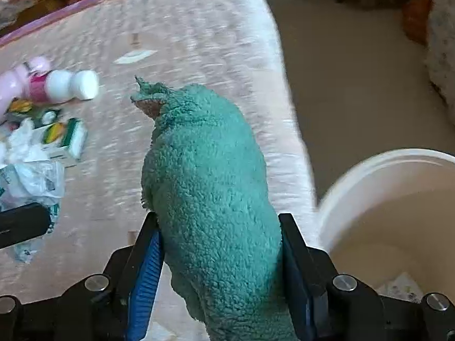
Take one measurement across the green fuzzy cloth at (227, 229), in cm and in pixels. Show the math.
Physical span ≈ 4.0 cm
Opposite edges: (163, 246), (277, 216)
Span in the image = sqrt((277 - 163)^2 + (246 - 216)^2) = 118 px
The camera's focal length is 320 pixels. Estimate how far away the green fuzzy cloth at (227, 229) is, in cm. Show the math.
Distance from the camera = focal length * physical span / span in the image = 320 * 4.0 / 118 = 10.8 cm
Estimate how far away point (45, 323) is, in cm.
6.5
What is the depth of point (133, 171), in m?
0.309
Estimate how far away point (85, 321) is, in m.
0.062
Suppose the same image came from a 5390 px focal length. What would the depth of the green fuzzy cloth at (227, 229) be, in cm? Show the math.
Distance from the camera = focal length * physical span / span in the image = 5390 * 4.0 / 118 = 182.7 cm
